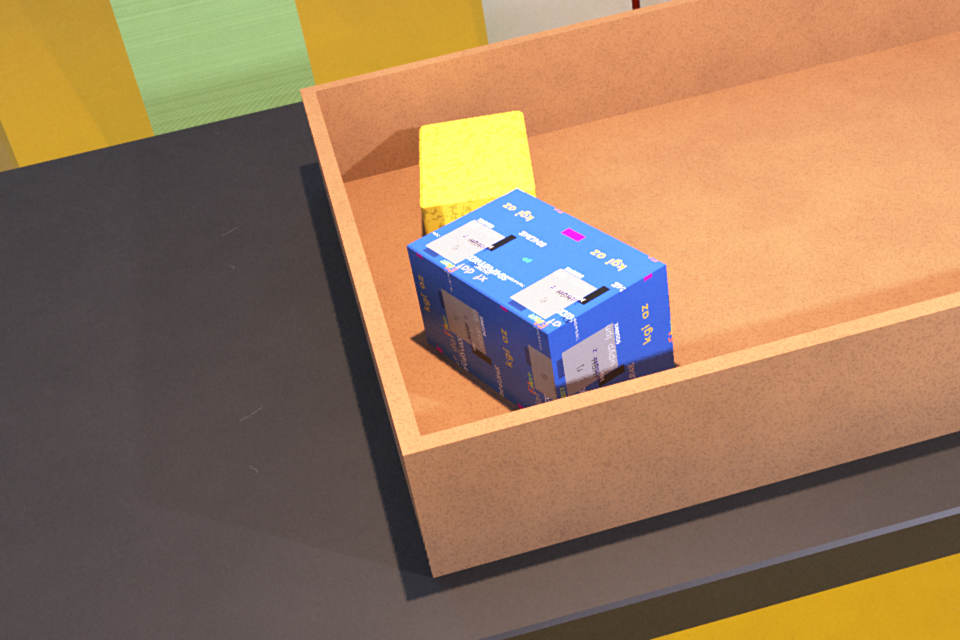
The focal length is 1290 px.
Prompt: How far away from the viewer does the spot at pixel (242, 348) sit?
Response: about 76.8 cm

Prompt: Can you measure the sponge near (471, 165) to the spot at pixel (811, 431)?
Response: about 31.1 cm

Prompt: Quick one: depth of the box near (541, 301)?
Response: about 63.6 cm

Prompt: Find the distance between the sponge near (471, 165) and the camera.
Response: about 81.9 cm

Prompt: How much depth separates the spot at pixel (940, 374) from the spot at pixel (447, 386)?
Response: about 10.7 cm

